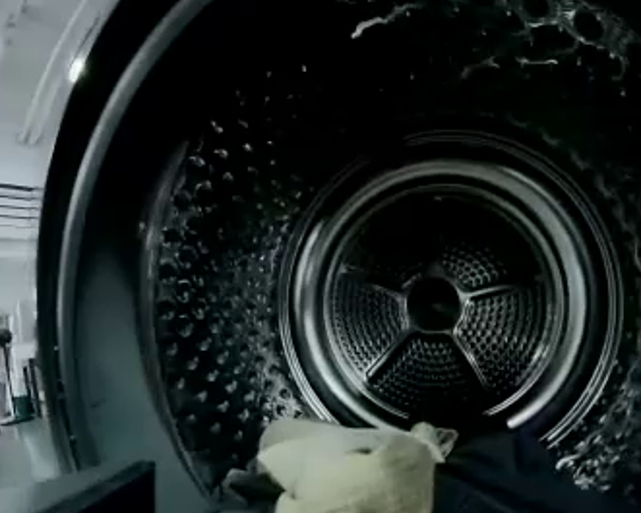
1. Find the distance between pixel (x=541, y=175) and the camera. (Unit: millimetres) A rough figure will do. Digits only.
408
2. What is the distance between the camera and pixel (x=320, y=359) (millimetres)? A rough figure will do. Digits only.
551
3. depth check: pixel (x=24, y=211) vs pixel (x=254, y=241), which is farther
pixel (x=24, y=211)
4. Tell me the distance from the viewpoint to pixel (x=119, y=448). (Unit: millimetres) A rough figure will do. Digits only.
150
5. If I'm looking through this camera, how far away is pixel (x=490, y=322) (millimetres)? A rough figure will do. Digits only.
443
6. From where this photo was taken, how far away is pixel (x=423, y=392) (millimetres)? A rough figure will do. Digits only.
472
